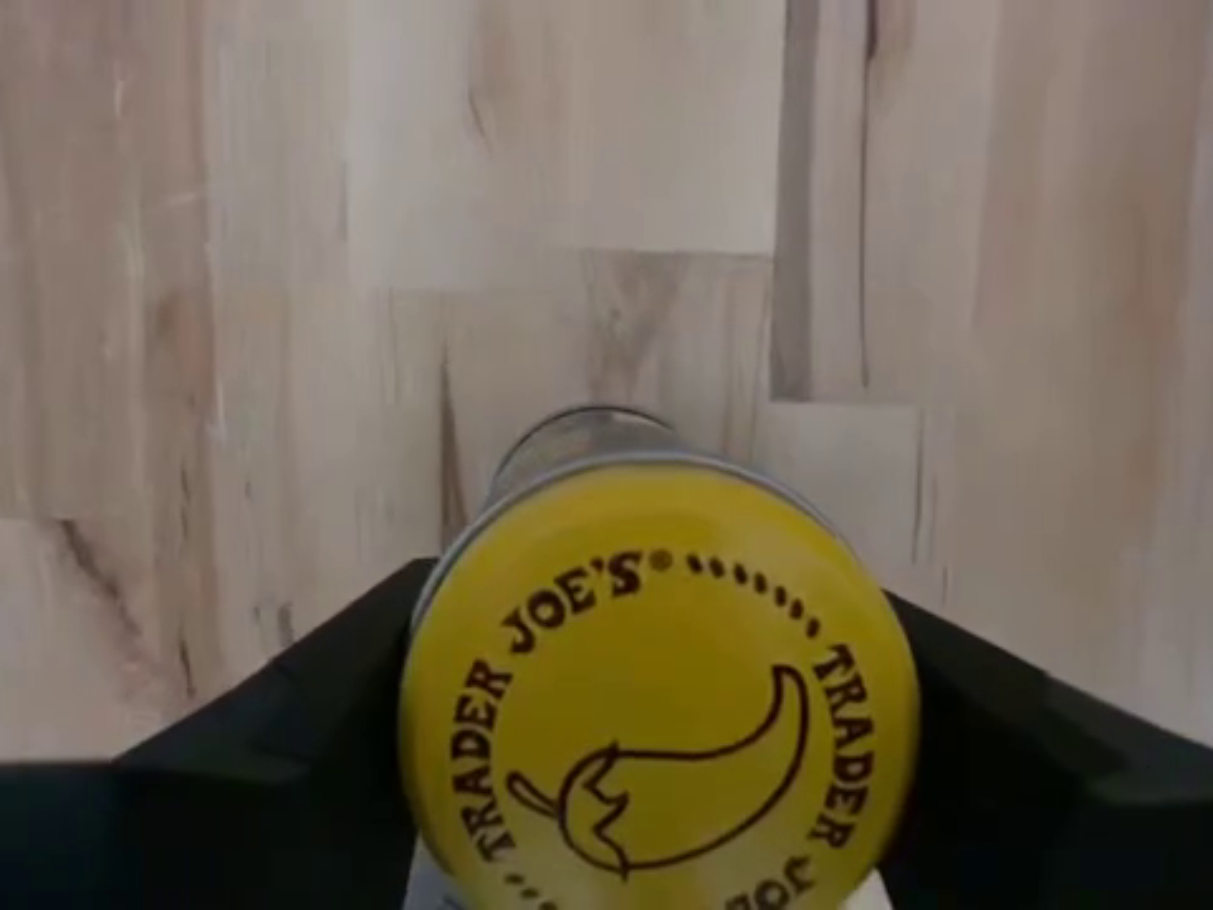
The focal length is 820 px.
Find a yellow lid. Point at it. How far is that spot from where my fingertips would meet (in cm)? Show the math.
Where the fingertips would meet: at (638, 601), depth ≈ 10.9 cm
Yellow lid: at (663, 683), depth ≈ 7.3 cm
Forward = object depth - fingertip depth = 7.3 - 10.9 = -3.6 cm
Right of the fingertips ≈ -0.1 cm
Down from the fingertips ≈ 0.1 cm
Total distance = √(forward² + right² + down²) = √((-3.6)² + (-0.1)² + 0.1²) = 3.6 cm
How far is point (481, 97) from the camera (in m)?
0.170
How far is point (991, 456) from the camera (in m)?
0.180
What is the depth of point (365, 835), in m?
0.071
